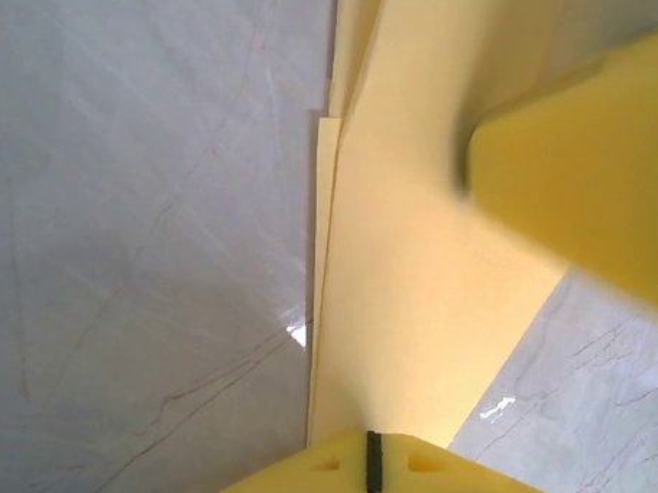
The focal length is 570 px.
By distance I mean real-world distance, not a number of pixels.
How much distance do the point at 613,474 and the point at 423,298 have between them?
106mm

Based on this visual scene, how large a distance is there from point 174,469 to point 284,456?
0.055 feet

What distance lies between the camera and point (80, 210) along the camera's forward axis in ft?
0.204

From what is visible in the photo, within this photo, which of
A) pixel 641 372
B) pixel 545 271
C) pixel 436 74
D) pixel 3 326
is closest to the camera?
pixel 3 326

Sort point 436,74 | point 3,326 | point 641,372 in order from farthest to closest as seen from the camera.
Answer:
point 641,372
point 436,74
point 3,326

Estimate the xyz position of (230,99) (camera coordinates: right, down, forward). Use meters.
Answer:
(-0.012, -0.018, 0.069)

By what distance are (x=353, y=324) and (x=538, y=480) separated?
7.7 cm

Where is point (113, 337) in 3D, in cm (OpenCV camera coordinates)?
(-2.5, 1.1, 6.7)

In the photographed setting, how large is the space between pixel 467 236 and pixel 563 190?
2.4 cm

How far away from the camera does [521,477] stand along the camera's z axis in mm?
126

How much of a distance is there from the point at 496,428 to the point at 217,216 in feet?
0.256

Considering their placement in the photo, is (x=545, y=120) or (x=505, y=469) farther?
(x=505, y=469)

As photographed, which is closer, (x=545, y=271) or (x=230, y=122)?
(x=230, y=122)

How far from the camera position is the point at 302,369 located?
84 mm

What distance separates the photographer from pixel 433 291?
95 millimetres

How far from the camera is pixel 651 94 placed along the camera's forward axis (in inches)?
2.42

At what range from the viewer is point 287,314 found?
0.262ft

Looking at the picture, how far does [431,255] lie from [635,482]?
127 mm

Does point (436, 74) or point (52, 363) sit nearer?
point (52, 363)

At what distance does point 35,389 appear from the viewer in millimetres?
64

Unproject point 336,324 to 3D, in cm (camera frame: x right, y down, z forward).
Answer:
(0.1, 1.2, 8.5)

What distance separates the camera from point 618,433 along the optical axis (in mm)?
150

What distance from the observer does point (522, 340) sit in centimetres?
11.4
